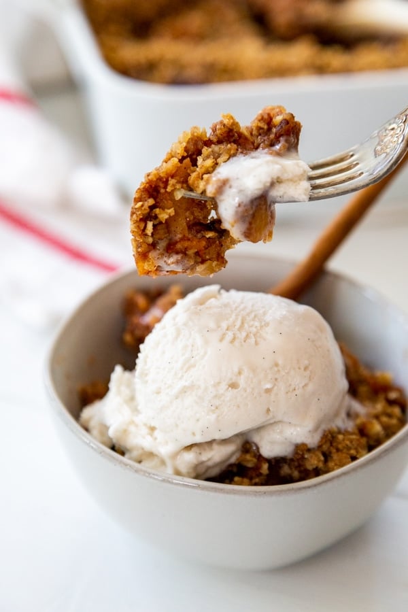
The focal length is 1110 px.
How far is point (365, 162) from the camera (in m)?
0.29
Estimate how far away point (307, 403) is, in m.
0.30
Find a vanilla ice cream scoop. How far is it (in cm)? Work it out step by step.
Location: (226, 383)
Edges: (85, 426), (338, 350)
Span in the image = sqrt((338 - 85)^2 + (426 - 350)^2) = 264 px
Physical span: about 7.2 cm
Depth = focal length * physical span / span in the image = 1110 * 7.2 / 264 = 30.3 cm
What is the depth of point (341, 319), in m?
0.36
